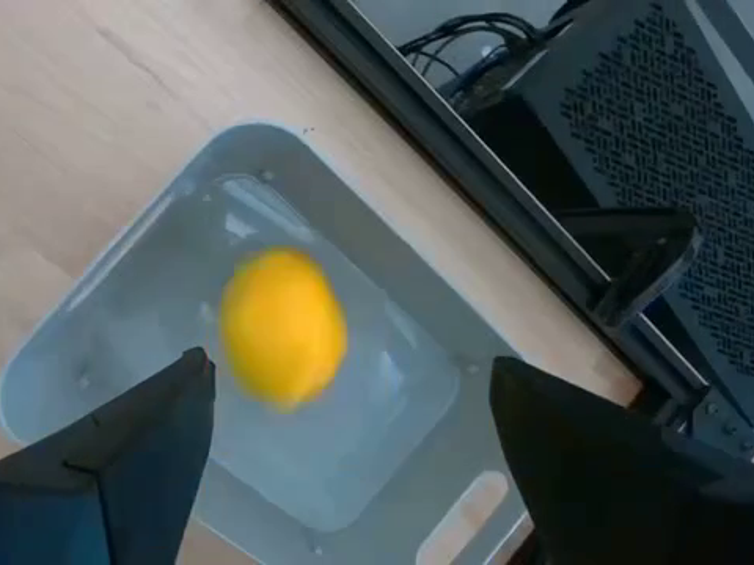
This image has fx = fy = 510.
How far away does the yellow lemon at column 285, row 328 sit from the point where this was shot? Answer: It's roughly 207 mm from the lens.
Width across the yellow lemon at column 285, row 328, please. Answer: Best guess: 51 mm.
